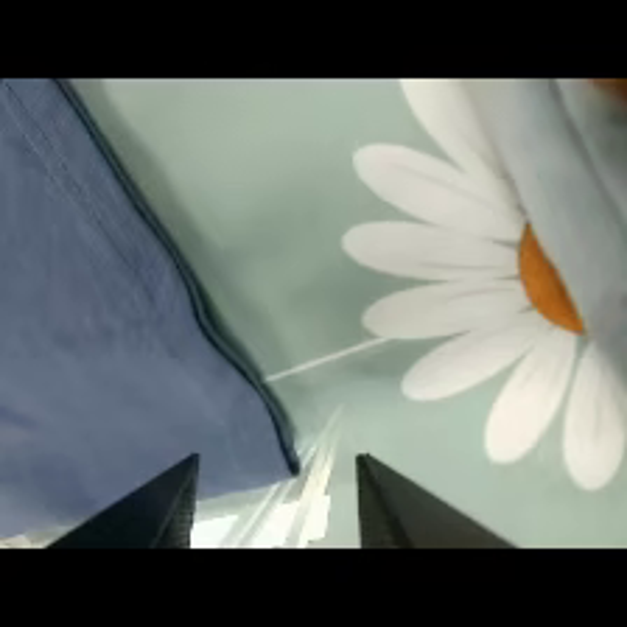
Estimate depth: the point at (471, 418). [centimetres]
19cm
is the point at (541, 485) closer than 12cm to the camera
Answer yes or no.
No
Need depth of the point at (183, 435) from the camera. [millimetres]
241mm
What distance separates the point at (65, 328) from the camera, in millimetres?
239mm
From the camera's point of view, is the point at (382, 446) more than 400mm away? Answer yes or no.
No
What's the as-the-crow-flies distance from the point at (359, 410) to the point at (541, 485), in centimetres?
6cm
